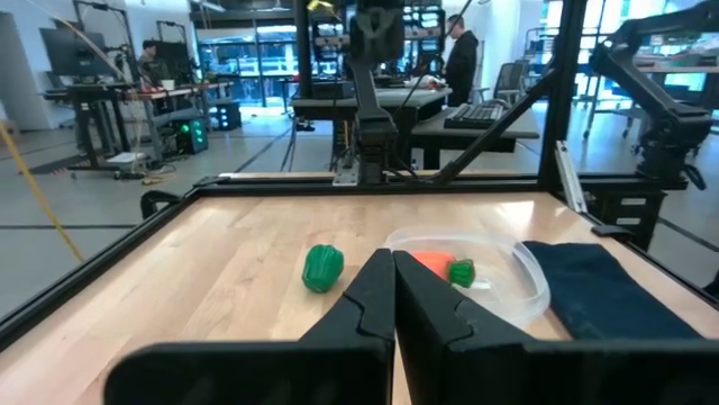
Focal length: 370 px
How far away does point x=28, y=215 sit from the point where this was shot?
A. 436 cm
B. 297 cm
C. 202 cm
B.
If you stretched a string from point x=221, y=30 straight to point x=227, y=114, how long would it be?
A. 75 cm
B. 106 cm
B.
Estimate the distance that separates point x=55, y=326 and point x=438, y=156.
A. 196 cm
B. 96 cm
C. 47 cm
B.
So how far away from us is point x=433, y=95 in this picture?
A. 129 cm
B. 216 cm
C. 77 cm
A.
Please tell me the depth of point x=221, y=30 as seen from the camera.
A. 471 cm
B. 245 cm
A.
If I drew a straight line from point x=28, y=215 to point x=433, y=95, how long would it be?
A. 179 cm
B. 92 cm
C. 347 cm
D. 675 cm
C.
What distance is point x=227, y=114 from the camera at?
A. 231 cm
B. 52 cm
C. 487 cm
D. 109 cm
C.
Estimate the extra distance from the camera to point x=438, y=156 compared with point x=238, y=290.
A. 135 cm
B. 67 cm
C. 271 cm
B.
